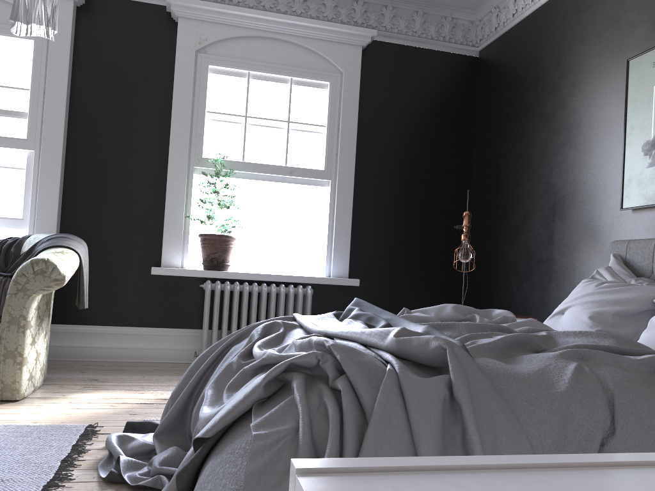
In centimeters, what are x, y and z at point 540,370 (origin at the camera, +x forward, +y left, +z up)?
(198, -75, -40)

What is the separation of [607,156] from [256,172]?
10.2 ft

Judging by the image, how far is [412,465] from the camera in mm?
192

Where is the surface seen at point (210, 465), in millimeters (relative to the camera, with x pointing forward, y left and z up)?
(1686, 347, -621)

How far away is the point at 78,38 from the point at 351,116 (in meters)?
2.70

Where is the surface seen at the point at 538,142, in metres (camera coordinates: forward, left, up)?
(5.11, -1.90, 1.03)

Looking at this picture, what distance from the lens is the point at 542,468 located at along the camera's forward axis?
0.20 m

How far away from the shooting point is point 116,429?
3.18 metres

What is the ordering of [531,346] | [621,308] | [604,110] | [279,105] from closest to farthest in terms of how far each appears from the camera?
[531,346], [621,308], [604,110], [279,105]

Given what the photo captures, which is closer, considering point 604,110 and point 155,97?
point 604,110

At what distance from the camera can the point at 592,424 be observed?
1.80 metres

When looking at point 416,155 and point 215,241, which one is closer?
point 215,241

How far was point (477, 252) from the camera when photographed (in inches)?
238

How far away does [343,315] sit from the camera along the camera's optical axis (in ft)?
9.82

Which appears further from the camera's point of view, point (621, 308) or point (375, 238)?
point (375, 238)

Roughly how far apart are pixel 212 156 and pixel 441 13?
2.94m

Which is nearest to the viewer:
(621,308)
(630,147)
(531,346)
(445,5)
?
(531,346)

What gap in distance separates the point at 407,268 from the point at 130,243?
284cm

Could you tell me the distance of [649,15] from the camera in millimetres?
3922

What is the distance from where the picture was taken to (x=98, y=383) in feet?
14.3

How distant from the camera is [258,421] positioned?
1.63 meters

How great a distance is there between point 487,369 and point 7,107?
5005 millimetres

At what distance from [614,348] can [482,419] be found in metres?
1.07
